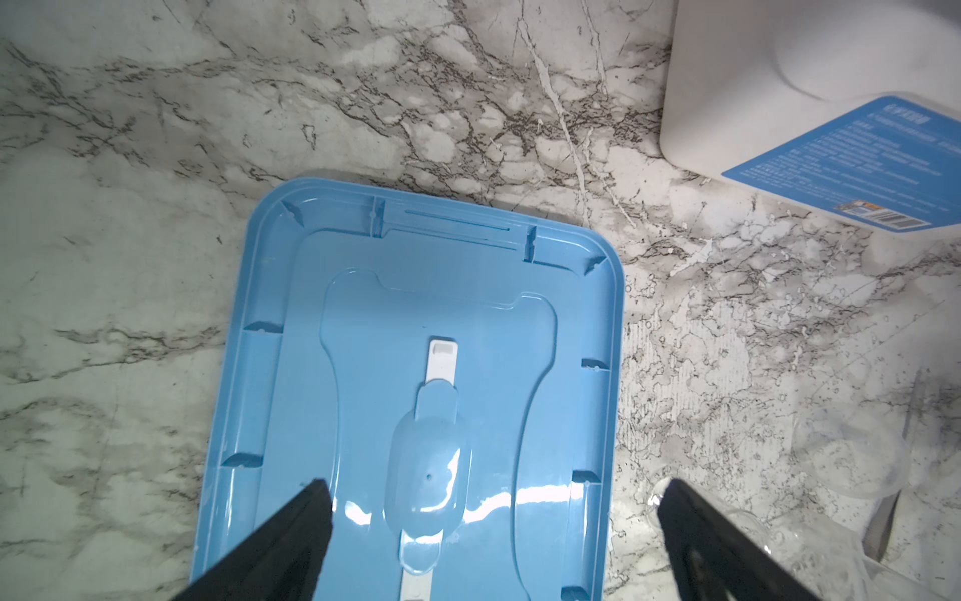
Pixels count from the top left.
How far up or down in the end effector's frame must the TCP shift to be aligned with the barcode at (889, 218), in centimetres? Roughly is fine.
The up/down offset of the barcode at (889, 218) from the tool axis, in the gripper frame, is 3 cm up.
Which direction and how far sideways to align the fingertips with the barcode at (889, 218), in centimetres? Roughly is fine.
The horizontal offset in the image from the tool tip to the barcode at (889, 218) is 31 cm right.
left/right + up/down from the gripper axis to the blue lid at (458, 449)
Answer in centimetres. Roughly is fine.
To line the gripper up with the blue lid at (458, 449) in its own frame, it should move 2 cm left and 9 cm down.
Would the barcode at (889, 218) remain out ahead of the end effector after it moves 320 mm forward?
No.
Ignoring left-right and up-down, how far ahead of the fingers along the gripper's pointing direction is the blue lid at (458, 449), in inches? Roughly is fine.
The blue lid at (458, 449) lies ahead of the gripper tips, along the gripper axis, by 4 in.
